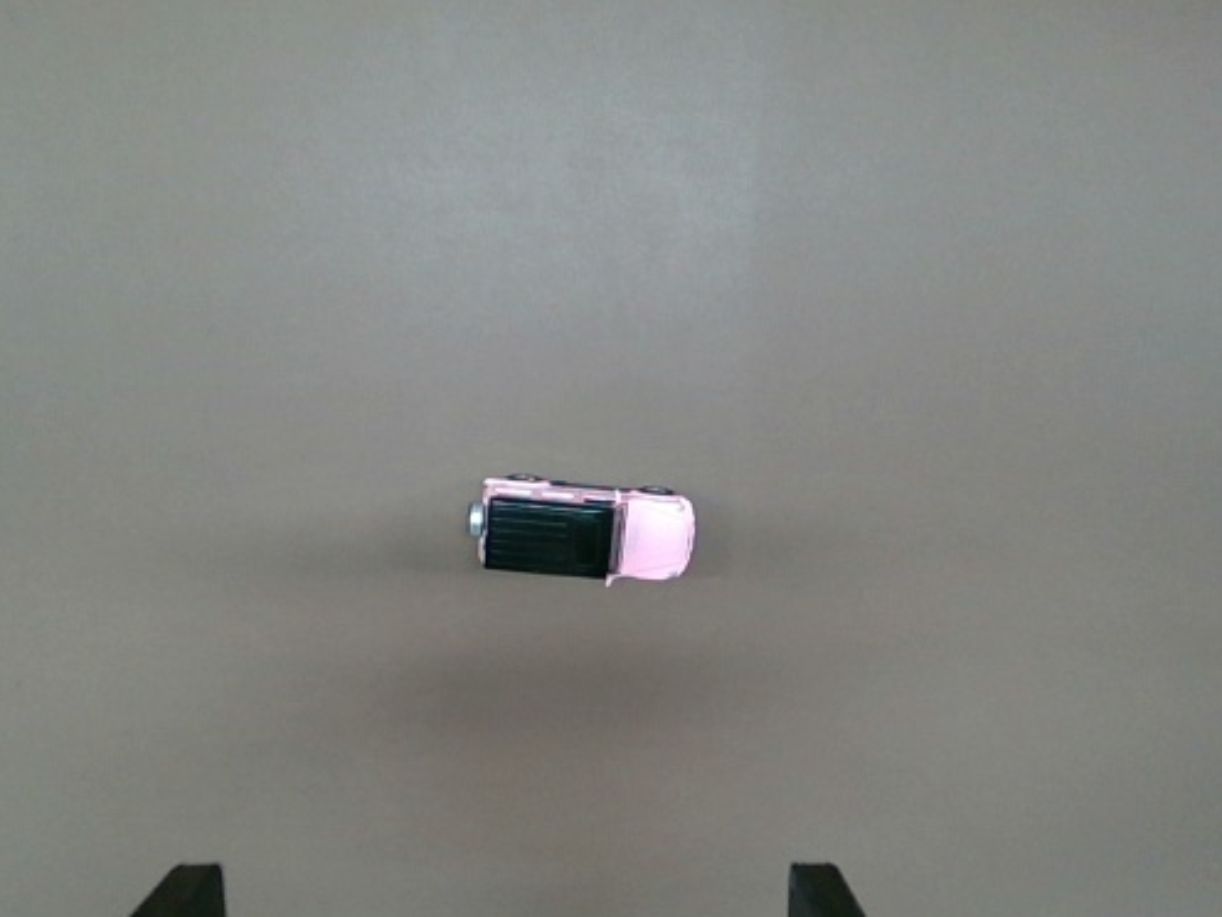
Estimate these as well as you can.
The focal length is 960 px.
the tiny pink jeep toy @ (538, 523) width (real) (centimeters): 5.1
